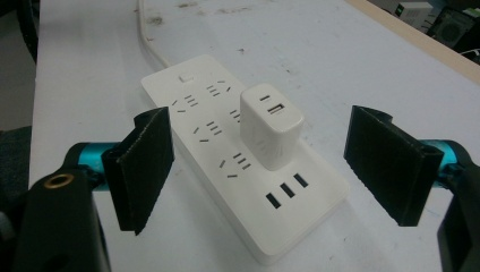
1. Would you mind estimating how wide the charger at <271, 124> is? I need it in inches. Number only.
2.2
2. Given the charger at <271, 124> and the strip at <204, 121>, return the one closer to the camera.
charger
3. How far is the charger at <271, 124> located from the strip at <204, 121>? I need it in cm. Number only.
8.3
